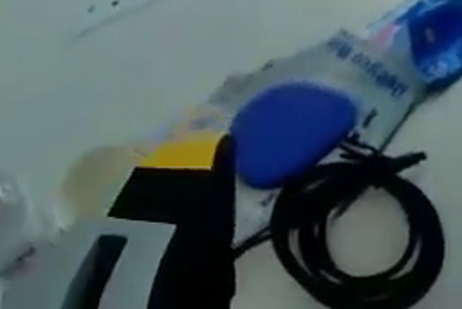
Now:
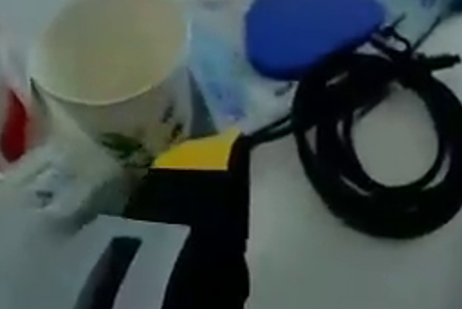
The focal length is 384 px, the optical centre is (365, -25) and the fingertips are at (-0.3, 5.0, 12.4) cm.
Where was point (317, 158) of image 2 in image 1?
[297, 255]
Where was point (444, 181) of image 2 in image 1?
[413, 270]
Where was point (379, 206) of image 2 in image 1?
[353, 293]
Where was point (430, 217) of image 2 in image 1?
[400, 301]
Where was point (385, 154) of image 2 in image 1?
[357, 251]
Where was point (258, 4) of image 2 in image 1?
[239, 118]
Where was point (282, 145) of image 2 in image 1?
[269, 246]
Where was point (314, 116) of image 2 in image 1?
[293, 222]
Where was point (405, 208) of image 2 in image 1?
[377, 295]
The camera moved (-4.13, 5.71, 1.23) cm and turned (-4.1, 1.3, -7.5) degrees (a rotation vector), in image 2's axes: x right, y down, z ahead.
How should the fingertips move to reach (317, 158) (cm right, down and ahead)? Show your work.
Match in image 1: (297, 255)
Lens distortion: too large to triangulate
Estimated depth ≈ 18.2 cm
Right of the camera ≈ -2.5 cm
Down from the camera ≈ 9.4 cm
From the fingertips = (right, down, depth) - fingertips = (-2.5, 9.4, 18.2) - (-0.3, 5.0, 12.4) = (-2.2, 4.4, 5.8) cm
Between the fingers? no
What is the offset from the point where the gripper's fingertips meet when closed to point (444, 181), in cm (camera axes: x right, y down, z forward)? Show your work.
Match in image 1: (413, 270)
Lens distortion: too large to triangulate
Estimated depth ≈ 18.7 cm
Right of the camera ≈ 4.4 cm
Down from the camera ≈ 11.4 cm
From the fingertips = (right, down, depth) - fingertips = (4.4, 11.4, 18.7) - (-0.3, 5.0, 12.4) = (4.7, 6.4, 6.3) cm
Between the fingers? no
